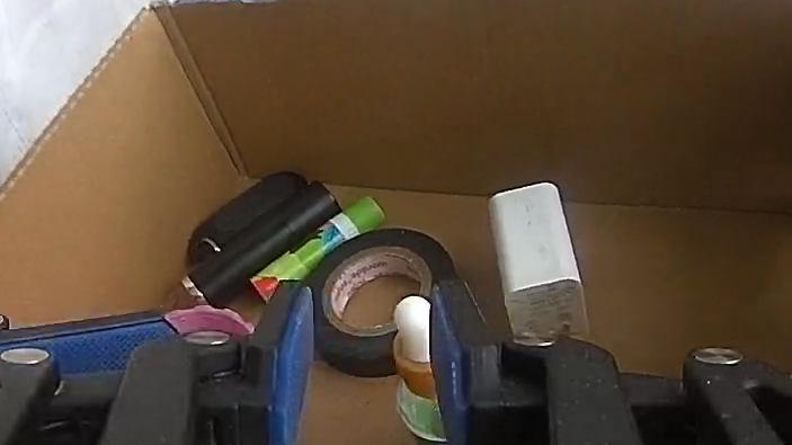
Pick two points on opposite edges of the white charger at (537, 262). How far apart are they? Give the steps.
Physical span ≈ 2.7 cm
Endpoints: (500, 270), (574, 256)
Apparent span = √((574 − 500)² + (270 − 256)²) = 75 px
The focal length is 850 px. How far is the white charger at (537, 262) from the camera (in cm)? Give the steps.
Depth = focal length × physical span ÷ apparent span = 850 × 2.7 ÷ 75 = 30.6 cm
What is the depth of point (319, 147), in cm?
40.1
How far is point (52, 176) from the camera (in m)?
0.325
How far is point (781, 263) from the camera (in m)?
0.303
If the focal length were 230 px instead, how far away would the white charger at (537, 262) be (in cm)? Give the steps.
Depth = focal length × physical span ÷ apparent span = 230 × 2.7 ÷ 75 = 8.3 cm
